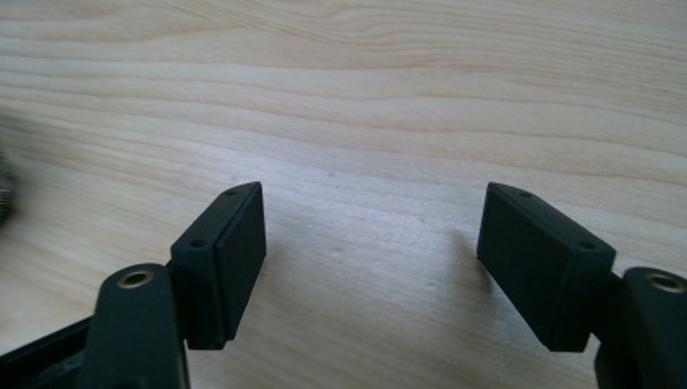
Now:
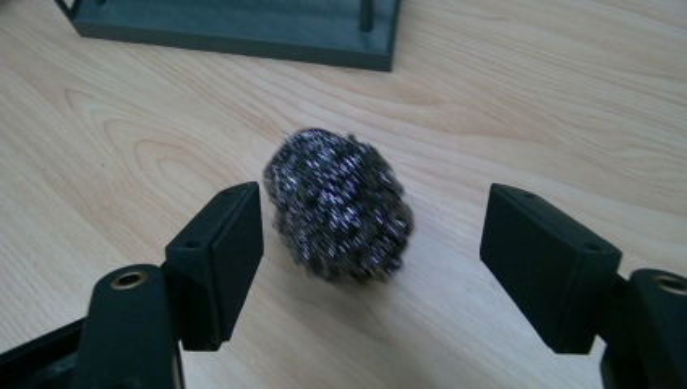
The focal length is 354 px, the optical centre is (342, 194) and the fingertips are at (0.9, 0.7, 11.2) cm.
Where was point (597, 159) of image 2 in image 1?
[305, 30]
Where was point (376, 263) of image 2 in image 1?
out of view
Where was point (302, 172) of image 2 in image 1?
out of view
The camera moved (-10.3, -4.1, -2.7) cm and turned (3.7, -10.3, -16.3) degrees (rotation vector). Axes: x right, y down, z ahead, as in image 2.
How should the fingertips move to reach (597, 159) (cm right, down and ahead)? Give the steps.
In image 1: (305, 30)
Lens distortion: small
Corrected for the turn = (305, 30) rotated by (-3.7, 10.3, 16.3) degrees = (412, 61)
Parallax in x = 412 - 597 = -185 px
Pixels from centre = 412 - 342 = 70 px
Depth = (focal length × move right - pixels from centre × move ahead) / parallax = (354 × (-10.3) - 70 × (-2.7)) / (-185) = (-3646.2 - (-189)) / (-185) = -3457.2 / (-185) = 18.7 cm
Right of the camera = (x - centre x) × depth / focal length = (597 - 342) × 18.7 / 354 = 13.5 cm
Down from the camera = (y - centre y) × depth / focal length = (159 - 194) × 18.7 / 354 = -1.8 cm
Offset = (right, down, depth) - fingertips = (13.5, -1.8, 18.7) - (0.9, 0.7, 11.2) = (12.6, -2.5, 7.5) cm
Between the fingers? no
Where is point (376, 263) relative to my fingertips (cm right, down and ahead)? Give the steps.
In image 1: out of view, so can't triangulate
Depth ≈ 12.7 cm
Right of the camera = (x - centre x) × depth / focal length = (376 - 342) × 12.7 / 354 = 1.2 cm
Down from the camera = (y - centre y) × depth / focal length = (263 - 194) × 12.7 / 354 = 2.5 cm
Offset = (right, down, depth) - fingertips = (1.2, 2.5, 12.7) - (0.9, 0.7, 11.2) = (0.3, 1.8, 1.5) cm
Between the fingers? no
